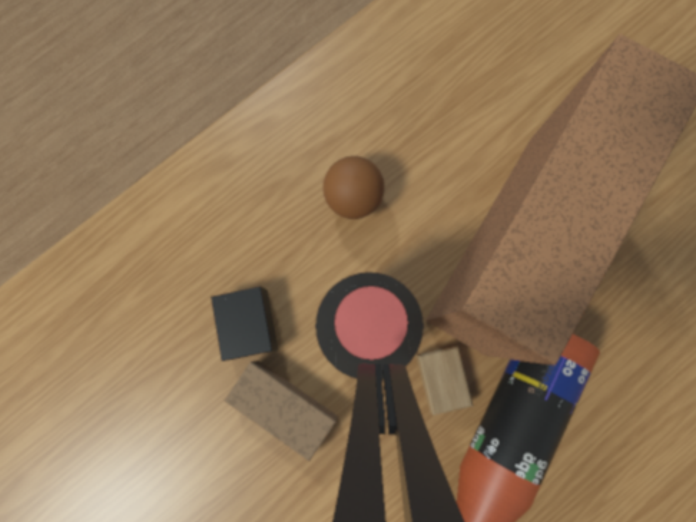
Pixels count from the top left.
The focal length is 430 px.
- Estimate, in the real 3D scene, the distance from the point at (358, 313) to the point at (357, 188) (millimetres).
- 122 mm
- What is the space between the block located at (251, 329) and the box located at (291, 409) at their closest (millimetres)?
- 4 mm
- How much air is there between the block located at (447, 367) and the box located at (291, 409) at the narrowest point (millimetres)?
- 63 mm
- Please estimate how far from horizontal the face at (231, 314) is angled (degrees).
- 0°
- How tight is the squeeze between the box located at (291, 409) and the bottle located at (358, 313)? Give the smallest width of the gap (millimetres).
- 34 mm
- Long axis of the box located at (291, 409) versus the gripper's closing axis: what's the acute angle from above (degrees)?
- 32°
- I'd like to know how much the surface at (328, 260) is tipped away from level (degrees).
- 0°
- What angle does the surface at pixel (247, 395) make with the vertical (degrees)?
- 90°
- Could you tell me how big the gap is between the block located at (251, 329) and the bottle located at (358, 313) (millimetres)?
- 37 mm
